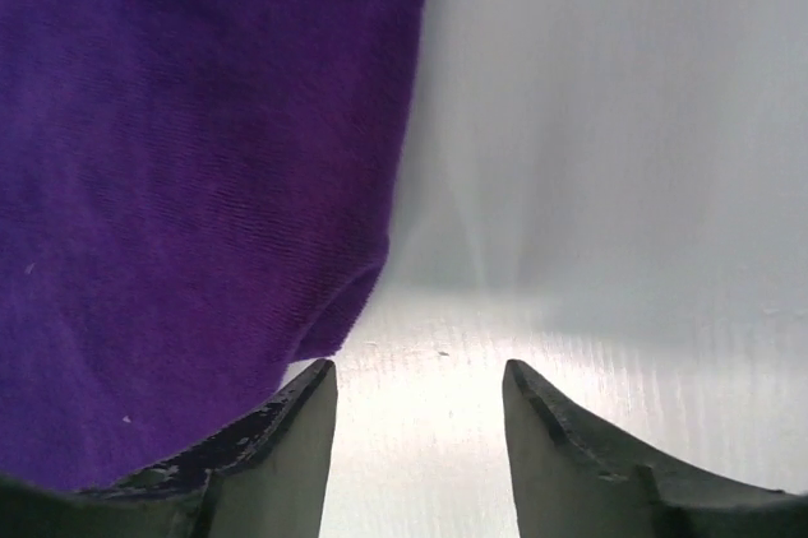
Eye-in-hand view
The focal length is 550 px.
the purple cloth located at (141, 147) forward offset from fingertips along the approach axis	2.6 inches.
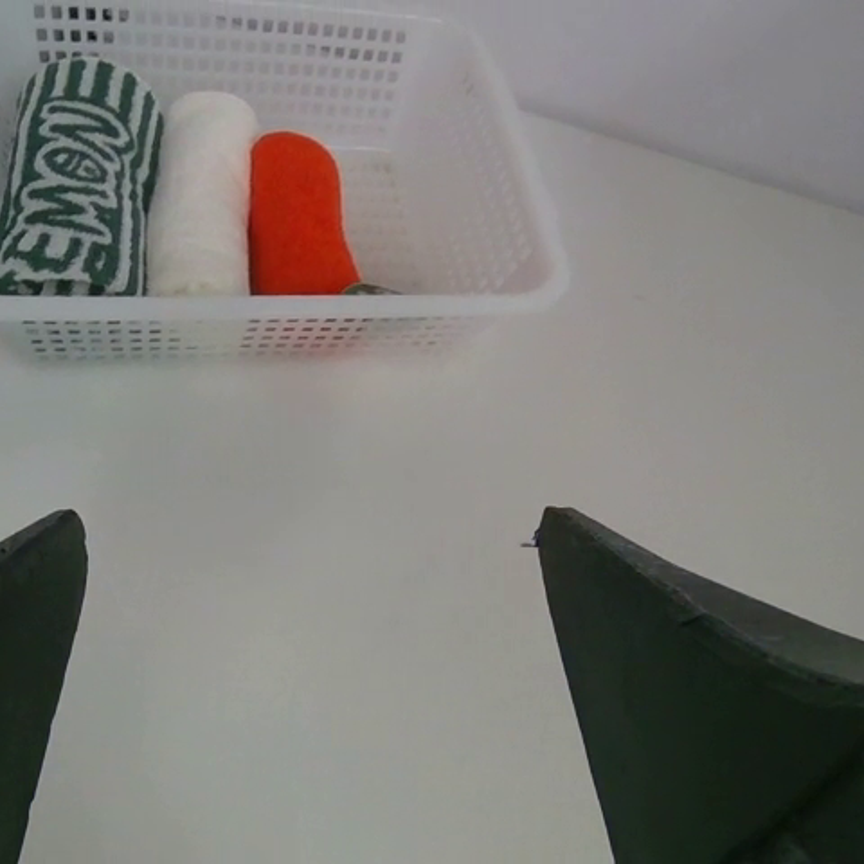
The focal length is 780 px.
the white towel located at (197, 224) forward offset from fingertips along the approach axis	11.5 inches.
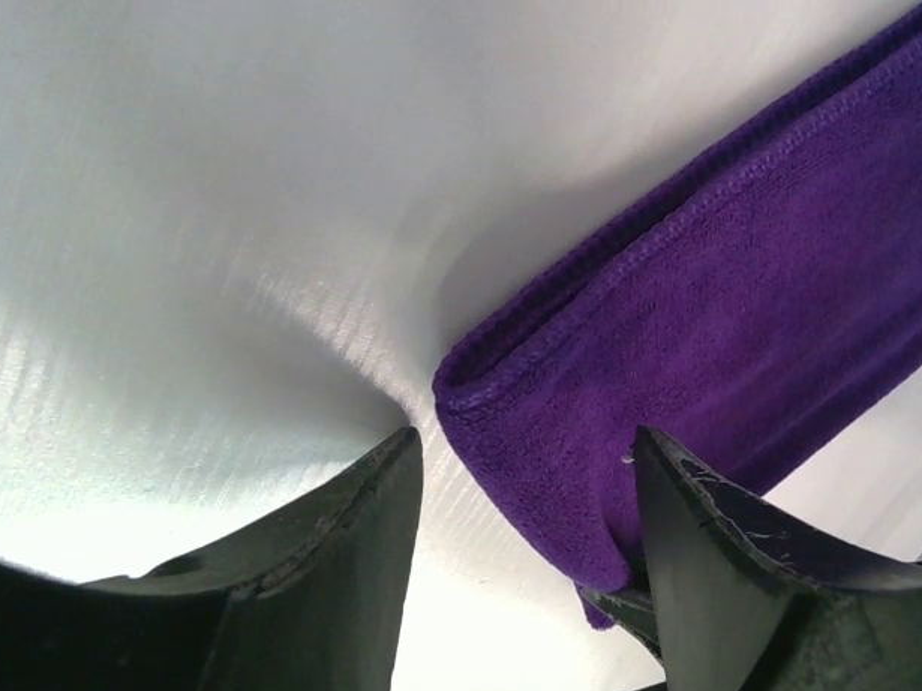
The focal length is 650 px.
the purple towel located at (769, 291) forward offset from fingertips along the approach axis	2.0 inches.
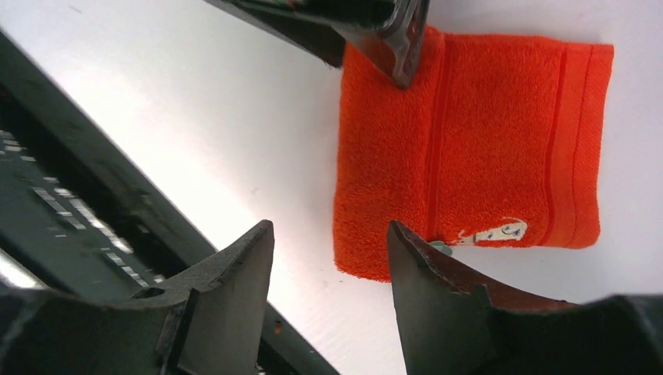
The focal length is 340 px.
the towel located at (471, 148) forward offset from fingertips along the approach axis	2.2 inches.
